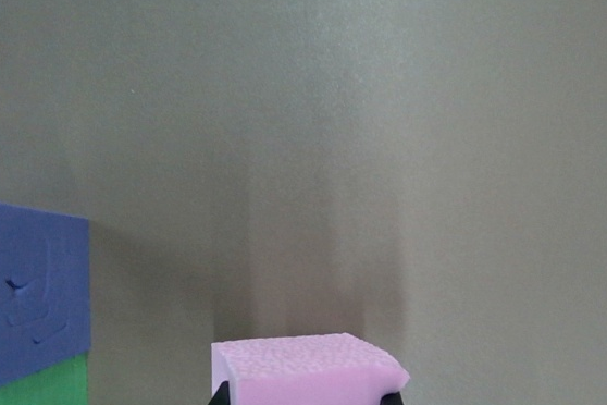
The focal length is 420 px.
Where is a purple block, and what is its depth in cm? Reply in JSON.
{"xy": [35, 249], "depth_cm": 15.5}
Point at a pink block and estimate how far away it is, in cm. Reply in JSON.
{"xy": [306, 392], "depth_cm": 13.3}
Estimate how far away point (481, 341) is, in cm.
20.0
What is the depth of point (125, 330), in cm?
19.2
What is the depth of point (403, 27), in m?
0.199
